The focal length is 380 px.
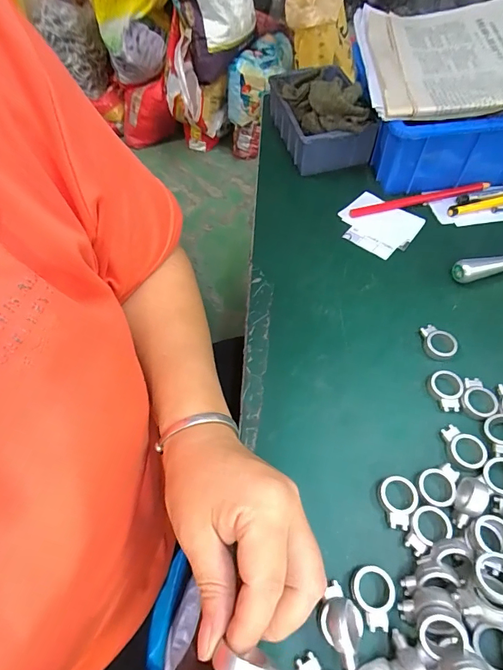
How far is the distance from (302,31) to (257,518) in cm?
201.6

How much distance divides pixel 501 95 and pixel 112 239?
367mm

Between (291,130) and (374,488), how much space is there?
1.318 ft

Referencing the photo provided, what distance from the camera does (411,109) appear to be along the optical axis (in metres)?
0.368

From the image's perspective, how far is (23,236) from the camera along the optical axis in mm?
163

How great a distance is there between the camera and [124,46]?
1.585 m

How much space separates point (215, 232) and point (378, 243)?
120.3 centimetres

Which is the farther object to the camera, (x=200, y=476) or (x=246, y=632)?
(x=200, y=476)

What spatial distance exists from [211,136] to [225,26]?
0.410 metres

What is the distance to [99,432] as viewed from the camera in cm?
21.1

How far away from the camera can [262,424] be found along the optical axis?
31.4 cm

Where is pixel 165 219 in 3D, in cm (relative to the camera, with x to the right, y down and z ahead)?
(-6.4, -8.7, 28.7)

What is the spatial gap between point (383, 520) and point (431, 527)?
32 mm

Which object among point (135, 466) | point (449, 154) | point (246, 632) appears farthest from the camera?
point (449, 154)

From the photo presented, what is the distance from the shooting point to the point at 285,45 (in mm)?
1757

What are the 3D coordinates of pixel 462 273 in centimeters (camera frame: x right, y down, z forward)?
(20.0, -5.9, 36.6)

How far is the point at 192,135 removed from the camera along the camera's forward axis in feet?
5.917

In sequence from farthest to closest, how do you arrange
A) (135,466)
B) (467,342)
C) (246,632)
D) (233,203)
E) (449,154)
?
(233,203)
(449,154)
(467,342)
(135,466)
(246,632)

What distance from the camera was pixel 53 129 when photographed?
16.8 cm

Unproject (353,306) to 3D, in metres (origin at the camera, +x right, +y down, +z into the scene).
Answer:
(0.098, -0.028, 0.370)

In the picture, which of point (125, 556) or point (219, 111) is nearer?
point (125, 556)

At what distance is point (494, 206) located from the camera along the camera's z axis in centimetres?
42.5

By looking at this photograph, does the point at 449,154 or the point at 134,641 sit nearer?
the point at 134,641
